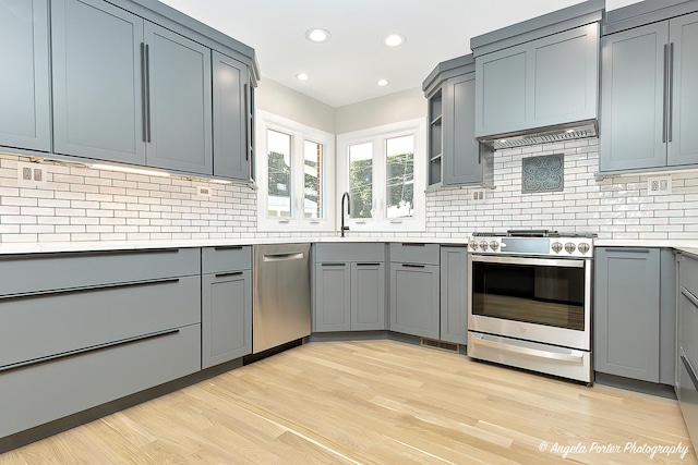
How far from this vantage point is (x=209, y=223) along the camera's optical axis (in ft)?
10.5

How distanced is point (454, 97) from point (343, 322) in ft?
7.62

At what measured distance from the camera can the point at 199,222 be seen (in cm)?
312

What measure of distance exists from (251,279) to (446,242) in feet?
5.43

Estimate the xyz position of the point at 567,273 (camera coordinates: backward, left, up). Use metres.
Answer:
(-2.52, -1.53, -0.29)

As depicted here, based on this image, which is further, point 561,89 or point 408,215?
point 408,215

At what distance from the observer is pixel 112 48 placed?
218cm

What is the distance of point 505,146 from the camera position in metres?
3.27

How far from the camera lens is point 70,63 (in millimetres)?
2020

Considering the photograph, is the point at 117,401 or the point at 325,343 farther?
the point at 325,343

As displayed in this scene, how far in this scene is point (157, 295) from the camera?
2.21 metres

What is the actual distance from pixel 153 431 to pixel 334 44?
10.0 feet

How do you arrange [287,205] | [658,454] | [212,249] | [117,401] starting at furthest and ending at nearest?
1. [287,205]
2. [212,249]
3. [117,401]
4. [658,454]

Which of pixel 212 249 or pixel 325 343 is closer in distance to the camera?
pixel 212 249

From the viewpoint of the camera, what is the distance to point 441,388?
2.38 meters

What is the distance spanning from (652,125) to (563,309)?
139cm

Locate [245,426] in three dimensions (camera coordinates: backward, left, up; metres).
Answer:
(-1.93, 0.55, -1.04)

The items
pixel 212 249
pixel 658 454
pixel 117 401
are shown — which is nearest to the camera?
pixel 658 454

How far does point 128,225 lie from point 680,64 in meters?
3.92

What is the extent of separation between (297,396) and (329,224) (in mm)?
2504

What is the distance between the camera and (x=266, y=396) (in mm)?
2268

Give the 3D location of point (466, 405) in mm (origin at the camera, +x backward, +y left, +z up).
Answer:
(-2137, -694, -1027)

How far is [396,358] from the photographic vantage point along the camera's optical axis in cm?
297
